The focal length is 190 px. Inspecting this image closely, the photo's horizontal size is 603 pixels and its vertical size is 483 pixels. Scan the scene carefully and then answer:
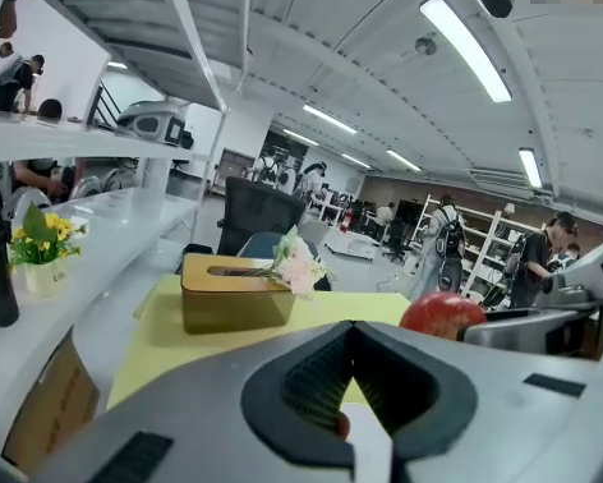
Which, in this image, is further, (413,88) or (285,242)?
(413,88)

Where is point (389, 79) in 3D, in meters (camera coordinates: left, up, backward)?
(-1.111, 2.275, -1.997)

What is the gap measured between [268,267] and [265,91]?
4938 mm

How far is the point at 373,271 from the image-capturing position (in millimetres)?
3404

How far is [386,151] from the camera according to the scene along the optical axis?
4038 millimetres

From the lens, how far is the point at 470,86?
1.283 m

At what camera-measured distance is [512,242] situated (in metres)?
2.321

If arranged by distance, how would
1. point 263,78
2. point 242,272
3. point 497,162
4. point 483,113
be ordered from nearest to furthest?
1. point 242,272
2. point 483,113
3. point 497,162
4. point 263,78

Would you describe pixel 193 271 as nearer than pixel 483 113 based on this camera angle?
Yes

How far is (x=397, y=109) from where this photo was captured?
2400 mm

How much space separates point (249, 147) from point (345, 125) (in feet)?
9.037

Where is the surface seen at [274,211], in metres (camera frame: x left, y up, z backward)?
(0.162, 0.174, -1.139)

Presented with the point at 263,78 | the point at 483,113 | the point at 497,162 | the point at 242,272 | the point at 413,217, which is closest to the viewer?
the point at 242,272

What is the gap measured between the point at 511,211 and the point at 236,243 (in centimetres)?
461.6

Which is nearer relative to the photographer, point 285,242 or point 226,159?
point 285,242

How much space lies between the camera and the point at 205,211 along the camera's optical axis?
3.637m

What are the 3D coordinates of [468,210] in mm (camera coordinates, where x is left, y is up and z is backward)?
(-3770, 692, -3362)

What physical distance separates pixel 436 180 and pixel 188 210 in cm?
544.0

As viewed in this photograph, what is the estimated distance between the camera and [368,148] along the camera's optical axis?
14.610 feet

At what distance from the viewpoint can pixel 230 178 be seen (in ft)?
3.489

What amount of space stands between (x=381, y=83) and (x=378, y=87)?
0.072 metres

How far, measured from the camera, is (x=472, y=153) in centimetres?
266.5

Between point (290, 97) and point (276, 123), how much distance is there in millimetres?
1141
